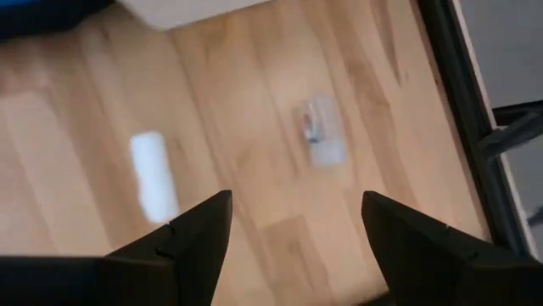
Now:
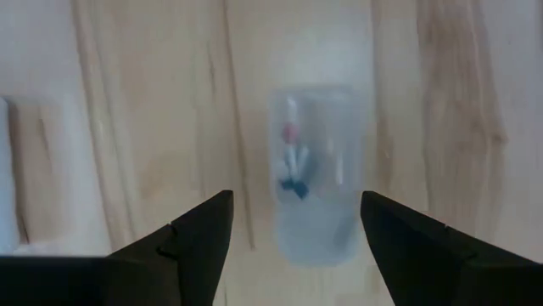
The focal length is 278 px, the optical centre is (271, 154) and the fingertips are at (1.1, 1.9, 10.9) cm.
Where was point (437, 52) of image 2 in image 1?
[354, 75]
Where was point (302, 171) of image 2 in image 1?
[316, 133]
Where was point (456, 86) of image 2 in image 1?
[366, 87]
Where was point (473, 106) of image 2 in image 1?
[374, 93]
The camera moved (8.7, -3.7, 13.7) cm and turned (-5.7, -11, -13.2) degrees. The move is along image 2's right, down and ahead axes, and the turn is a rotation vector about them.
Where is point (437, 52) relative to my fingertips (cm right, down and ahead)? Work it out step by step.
Same point in image 1: (354, 75)
Lens distortion: small, but the parallax is too slight for a reliable depth
Depth ~ 11.5 cm
Right of the camera = (x - centre x) * depth / focal length = (437 - 271) * 11.5 / 278 = 6.9 cm
Down from the camera = (y - centre y) * depth / focal length = (52 - 154) * 11.5 / 278 = -4.2 cm
Offset = (right, down, depth) - fingertips = (6.9, -4.2, 11.5) - (1.1, 1.9, 10.9) = (5.8, -6.1, 0.6) cm
Would closing now pinch that exact spot? no
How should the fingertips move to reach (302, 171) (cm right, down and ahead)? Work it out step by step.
Same point in image 1: (316, 133)
Lens distortion: small
Without the rotation = (316, 133) rotated by (5.7, 11, 13.2) degrees = (381, 121)
Shift in x = 381 - 302 = 79 px
Pixels from centre = 381 - 271 = 110 px
Depth = (focal length * move right - pixels from centre * move ahead) / shift = (278 * 8.7 - 110 * 13.7) / 79 = (2418.6 - 1507) / 79 = 911.6 / 79 = 11.5 cm
Right of the camera = (x - centre x) * depth / focal length = (302 - 271) * 11.5 / 278 = 1.3 cm
Down from the camera = (y - centre y) * depth / focal length = (171 - 154) * 11.5 / 278 = 0.7 cm
Offset = (right, down, depth) - fingertips = (1.3, 0.7, 11.5) - (1.1, 1.9, 10.9) = (0.2, -1.2, 0.6) cm
Would closing now pinch that exact spot? maybe
